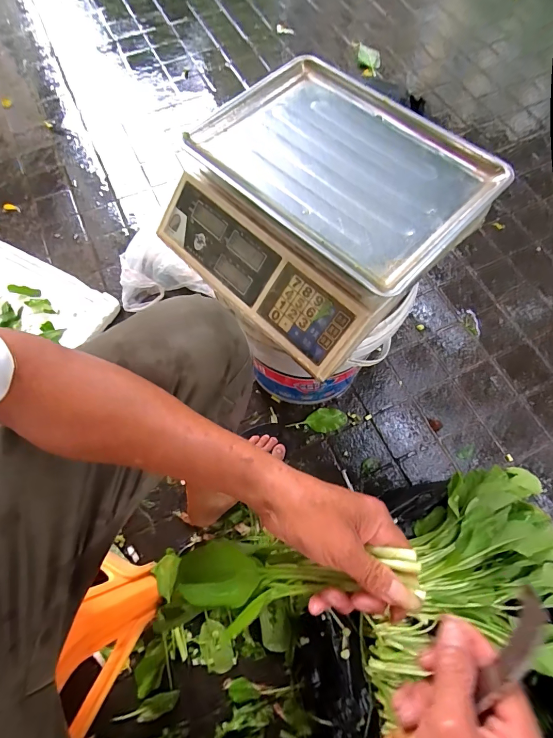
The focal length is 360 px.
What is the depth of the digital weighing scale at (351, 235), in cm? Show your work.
Edges: (431, 121), (236, 316)
Physical span ≈ 35.1 cm
Span in pixels = √((431 - 236)² + (316 - 121)²) = 276 px
Distance from the camera = focal length · physical span / span in pixels = 360 · 35.1 / 276 = 45.8 cm
